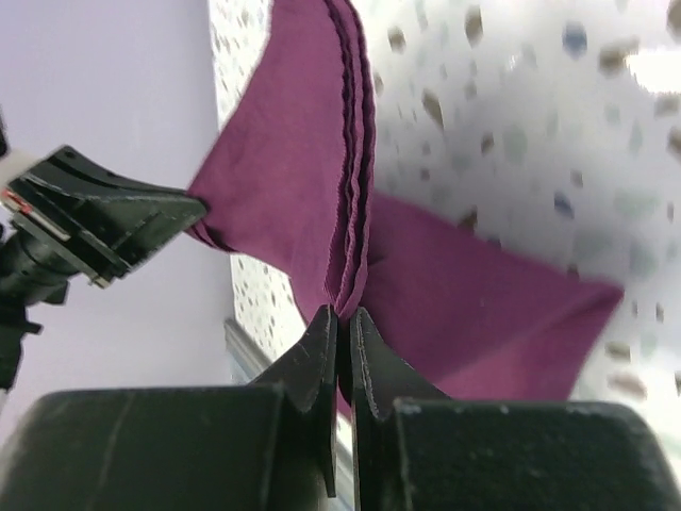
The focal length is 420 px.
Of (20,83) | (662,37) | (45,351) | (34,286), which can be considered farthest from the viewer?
(45,351)

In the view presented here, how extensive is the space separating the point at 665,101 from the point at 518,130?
0.260ft

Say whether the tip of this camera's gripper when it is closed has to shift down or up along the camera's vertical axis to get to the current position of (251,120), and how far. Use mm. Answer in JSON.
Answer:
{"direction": "up", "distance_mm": 107}

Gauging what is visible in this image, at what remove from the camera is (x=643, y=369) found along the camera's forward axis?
23.7 cm

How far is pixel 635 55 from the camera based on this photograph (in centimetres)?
20.7

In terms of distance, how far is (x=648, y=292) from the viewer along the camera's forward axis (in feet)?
0.742

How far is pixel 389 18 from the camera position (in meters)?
0.332

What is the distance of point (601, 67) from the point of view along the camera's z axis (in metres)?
0.220

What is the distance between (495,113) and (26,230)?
0.358 meters

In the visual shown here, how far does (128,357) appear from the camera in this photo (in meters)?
0.802

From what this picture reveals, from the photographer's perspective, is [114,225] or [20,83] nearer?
[114,225]

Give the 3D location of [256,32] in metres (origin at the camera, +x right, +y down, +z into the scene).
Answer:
(-0.114, -0.285, 0.514)

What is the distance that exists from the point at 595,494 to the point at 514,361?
262mm

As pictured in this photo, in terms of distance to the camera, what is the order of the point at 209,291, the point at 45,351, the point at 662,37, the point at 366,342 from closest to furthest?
1. the point at 366,342
2. the point at 662,37
3. the point at 45,351
4. the point at 209,291

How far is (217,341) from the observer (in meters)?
0.917

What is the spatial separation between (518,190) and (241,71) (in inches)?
17.90

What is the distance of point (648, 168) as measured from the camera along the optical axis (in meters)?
0.213

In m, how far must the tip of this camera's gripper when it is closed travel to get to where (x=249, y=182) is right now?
0.170

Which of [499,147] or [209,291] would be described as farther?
[209,291]

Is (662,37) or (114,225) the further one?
(114,225)

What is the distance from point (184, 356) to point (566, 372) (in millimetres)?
798

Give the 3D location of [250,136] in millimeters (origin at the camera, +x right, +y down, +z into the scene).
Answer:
(-63, -81, 269)

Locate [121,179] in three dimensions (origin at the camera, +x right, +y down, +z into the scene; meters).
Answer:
(-0.180, -0.065, 0.328)

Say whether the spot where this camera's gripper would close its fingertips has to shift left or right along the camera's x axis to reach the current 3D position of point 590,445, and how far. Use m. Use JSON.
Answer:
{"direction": "right", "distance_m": 0.019}

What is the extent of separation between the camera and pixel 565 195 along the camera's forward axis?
0.251m

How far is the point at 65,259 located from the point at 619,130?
1.237ft

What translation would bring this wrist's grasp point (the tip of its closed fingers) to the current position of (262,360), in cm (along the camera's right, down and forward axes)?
(-16.0, 16.4, 62.7)
